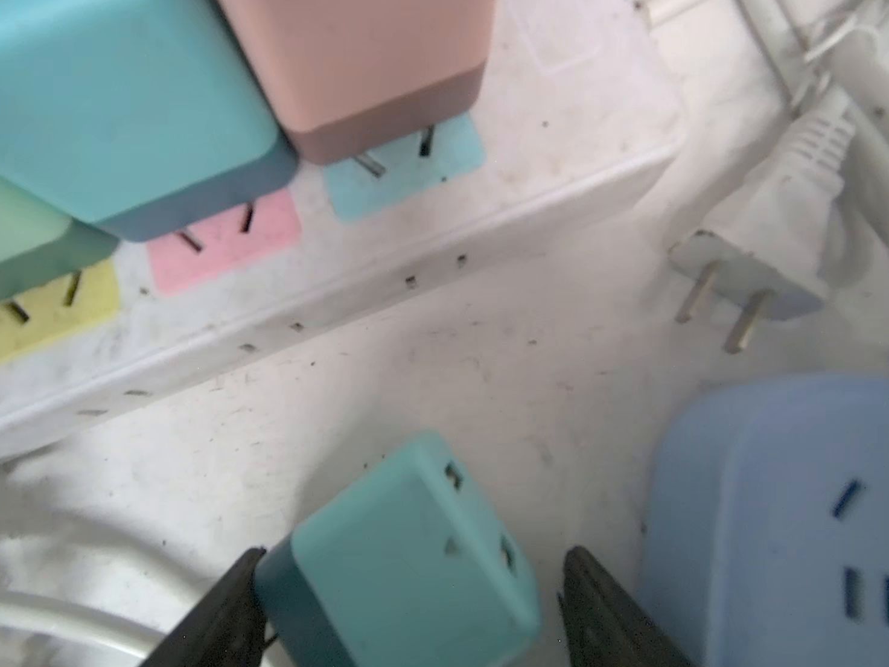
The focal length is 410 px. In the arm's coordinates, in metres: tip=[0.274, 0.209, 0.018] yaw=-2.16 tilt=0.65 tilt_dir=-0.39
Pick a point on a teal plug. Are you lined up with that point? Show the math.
Teal plug: at (405, 581)
Where the gripper would land if it went straight down: (413, 567)
Offset right in the image ~ 0.002 m
Offset up in the image ~ 0.006 m (as if seen from straight overhead; perspective puts the point's pixel below the landing spot)
Image right, in the arm's axes = (cos(yaw), sin(yaw)) = (cos(-2.16), sin(-2.16)) = (-0.556, -0.831)
Image up, in the arm's axes = (-sin(yaw), cos(yaw)) = (0.831, -0.556)
Move = offset right * image right + offset up * image up = 0.002 * (-0.556, -0.831) + 0.006 * (0.831, -0.556) = (0.004, -0.005) m
Target = tip + move = (0.274, 0.209) + (0.004, -0.005) = (0.278, 0.204) m
Distance to move = sqrt(0.004**2 + (-0.005)**2) = 0.006 m
Lined up (within 0.02 m)? 0.006 < 0.02, so yes
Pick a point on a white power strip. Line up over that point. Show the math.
White power strip: at (343, 273)
Where the gripper would land if it went straight down: (413, 567)
Offset right in the image ~ -0.012 m
Offset up in the image ~ 0.061 m
Image right, in the arm's axes = (cos(yaw), sin(yaw)) = (cos(-2.16), sin(-2.16)) = (-0.556, -0.831)
Image up, in the arm's axes = (-sin(yaw), cos(yaw)) = (0.831, -0.556)
Move = offset right * image right + offset up * image up = -0.012 * (-0.556, -0.831) + 0.061 * (0.831, -0.556) = (0.057, -0.024) m
Target = tip + move = (0.274, 0.209) + (0.057, -0.024) = (0.331, 0.185) m
Distance to move = sqrt(0.057**2 + (-0.024)**2) = 0.062 m
Lined up before moving (within 0.02 m)? 0.062 >= 0.02, so no
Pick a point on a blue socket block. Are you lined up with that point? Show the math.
Blue socket block: at (844, 532)
Where the gripper would land if it went straight down: (413, 567)
Offset right in the image ~ 0.078 m
Offset up in the image ~ 0.015 m
Image right, in the arm's axes = (cos(yaw), sin(yaw)) = (cos(-2.16), sin(-2.16)) = (-0.556, -0.831)
Image up, in the arm's axes = (-sin(yaw), cos(yaw)) = (0.831, -0.556)
Move = offset right * image right + offset up * image up = 0.078 * (-0.556, -0.831) + 0.015 * (0.831, -0.556) = (-0.031, -0.073) m
Target = tip + move = (0.274, 0.209) + (-0.031, -0.073) = (0.243, 0.136) m
Distance to move = sqrt((-0.031)**2 + (-0.073)**2) = 0.079 m
Lined up (within 0.02 m)? 0.079 >= 0.02, so no
